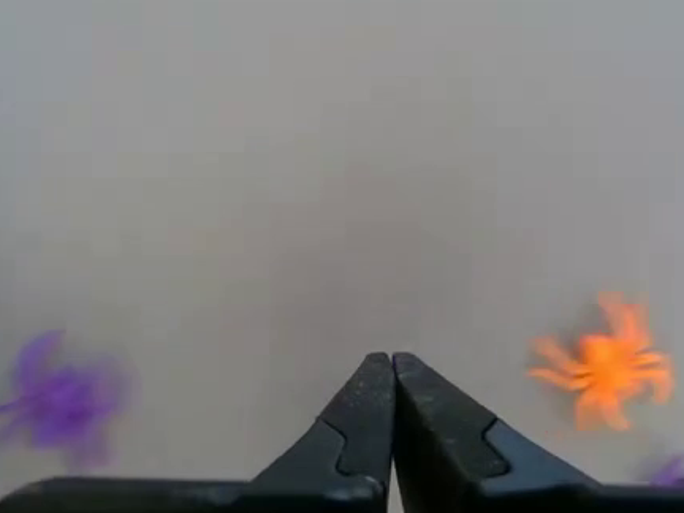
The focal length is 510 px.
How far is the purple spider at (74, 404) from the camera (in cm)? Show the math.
True span ≈ 2.4 cm
Edges: (12, 379), (112, 419)
Apparent span = sqrt((112 - 12)^2 + (419 - 379)^2) = 108 px
Distance from the camera = focal length * true span / apparent span = 510 * 2.4 / 108 = 11.3 cm
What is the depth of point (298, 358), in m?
0.116
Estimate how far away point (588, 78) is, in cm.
11.1
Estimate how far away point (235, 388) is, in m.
0.117
